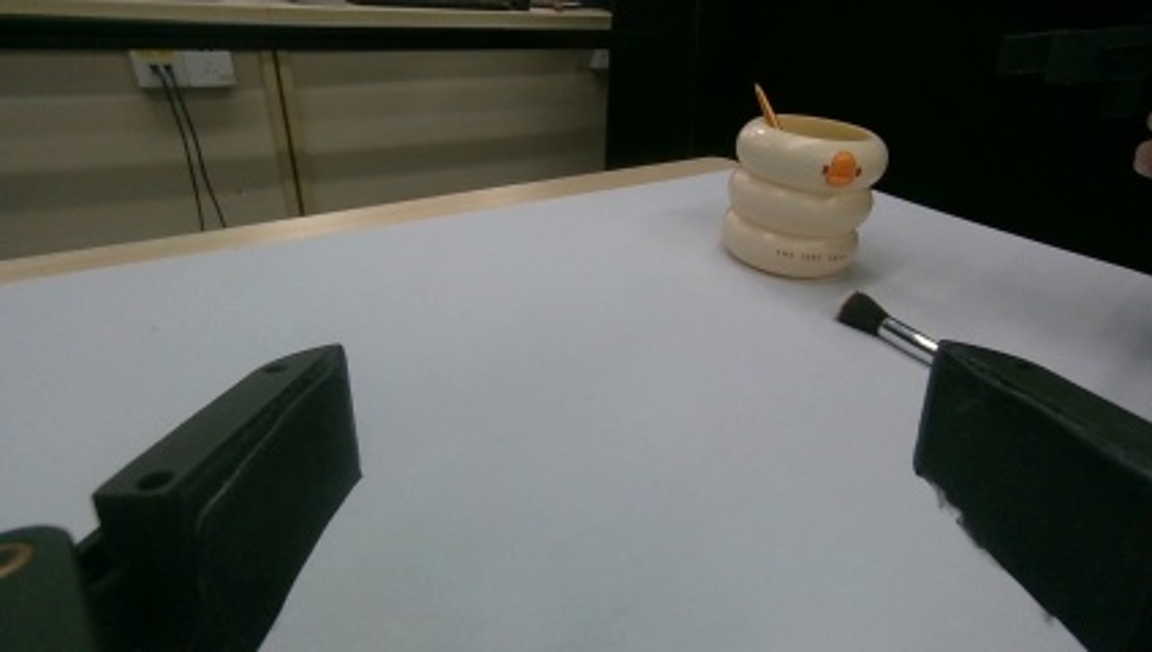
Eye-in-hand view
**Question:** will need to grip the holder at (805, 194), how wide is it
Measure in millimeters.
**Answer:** about 97 mm

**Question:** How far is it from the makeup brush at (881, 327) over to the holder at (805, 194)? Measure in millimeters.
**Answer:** about 101 mm

